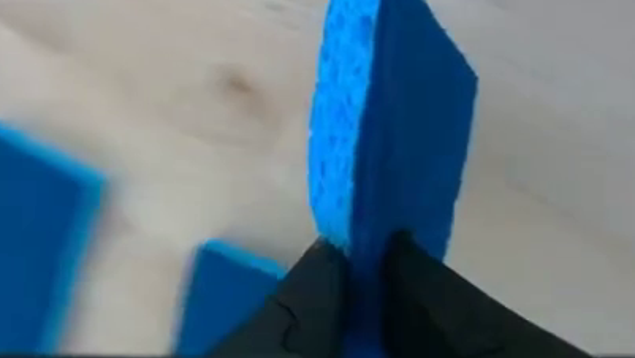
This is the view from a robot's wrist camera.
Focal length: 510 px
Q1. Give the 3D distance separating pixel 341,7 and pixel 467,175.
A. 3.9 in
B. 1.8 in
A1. A

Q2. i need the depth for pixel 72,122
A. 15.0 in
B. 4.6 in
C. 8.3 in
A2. C

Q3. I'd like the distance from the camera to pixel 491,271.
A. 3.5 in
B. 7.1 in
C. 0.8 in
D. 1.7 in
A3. B

